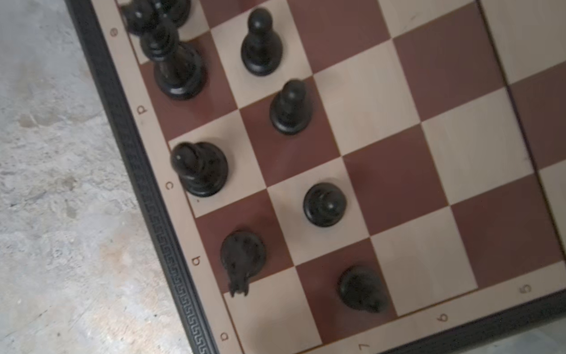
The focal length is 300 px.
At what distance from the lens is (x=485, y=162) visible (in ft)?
0.41

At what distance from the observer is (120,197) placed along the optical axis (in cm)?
13.5

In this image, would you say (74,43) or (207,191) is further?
(74,43)

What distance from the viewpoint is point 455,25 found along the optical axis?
0.430 ft

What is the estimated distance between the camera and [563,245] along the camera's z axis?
12.5 cm

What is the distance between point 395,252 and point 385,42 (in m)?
0.07

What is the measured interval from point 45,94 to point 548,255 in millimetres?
222

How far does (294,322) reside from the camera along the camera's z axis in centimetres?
11.6

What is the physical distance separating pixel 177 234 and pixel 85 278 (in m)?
0.06

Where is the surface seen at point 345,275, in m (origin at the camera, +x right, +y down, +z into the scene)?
(0.023, 0.035, 0.114)

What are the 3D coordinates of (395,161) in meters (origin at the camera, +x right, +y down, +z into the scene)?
(0.042, -0.004, 0.125)

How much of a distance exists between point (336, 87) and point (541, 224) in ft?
0.29

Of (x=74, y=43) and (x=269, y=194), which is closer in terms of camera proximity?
(x=269, y=194)

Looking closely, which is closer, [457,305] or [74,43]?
[457,305]

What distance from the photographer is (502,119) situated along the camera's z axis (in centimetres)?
12.8

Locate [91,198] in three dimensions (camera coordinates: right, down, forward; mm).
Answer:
(-92, 10, 134)

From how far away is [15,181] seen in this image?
0.437 feet

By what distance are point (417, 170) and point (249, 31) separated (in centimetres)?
7.7

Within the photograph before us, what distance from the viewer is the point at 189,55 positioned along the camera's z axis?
0.12 metres

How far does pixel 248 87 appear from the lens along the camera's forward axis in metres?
0.12

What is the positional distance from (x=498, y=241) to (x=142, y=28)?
140mm
